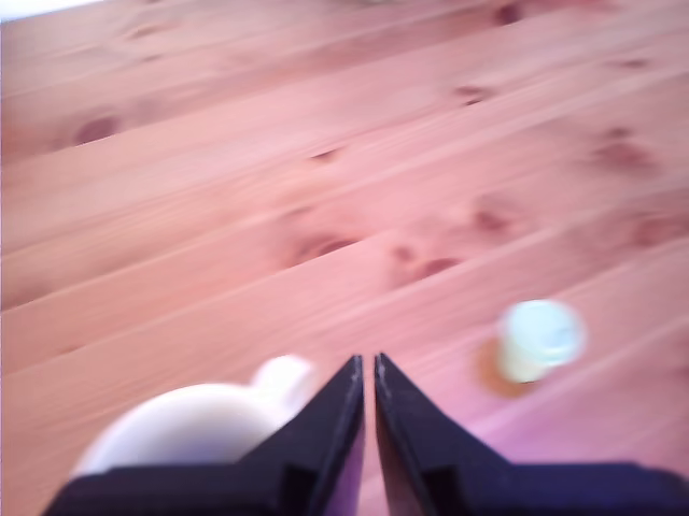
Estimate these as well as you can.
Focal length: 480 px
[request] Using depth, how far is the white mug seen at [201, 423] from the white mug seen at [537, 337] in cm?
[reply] Around 16.3 cm
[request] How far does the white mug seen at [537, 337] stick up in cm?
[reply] Around 4.2 cm
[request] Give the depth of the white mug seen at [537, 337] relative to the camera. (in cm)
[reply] Around 24.4 cm
